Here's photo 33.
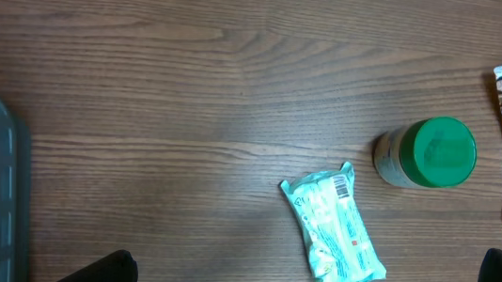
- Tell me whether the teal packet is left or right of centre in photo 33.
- Right.
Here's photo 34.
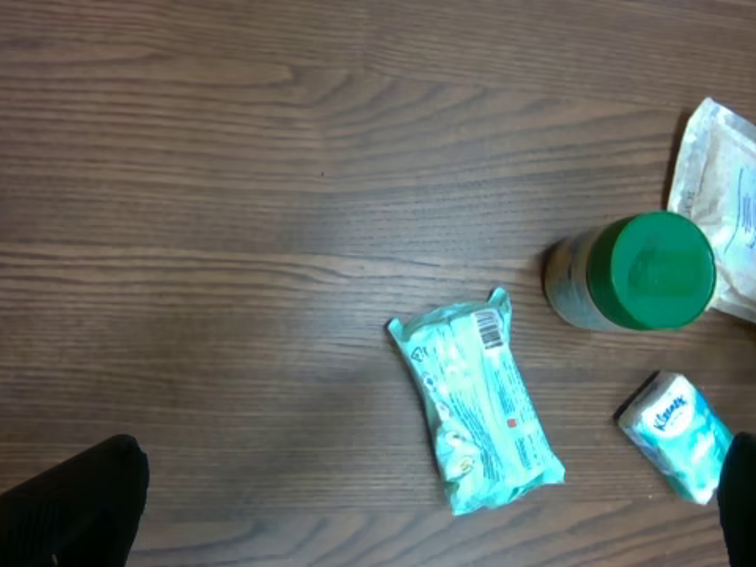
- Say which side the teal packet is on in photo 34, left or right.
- Right.
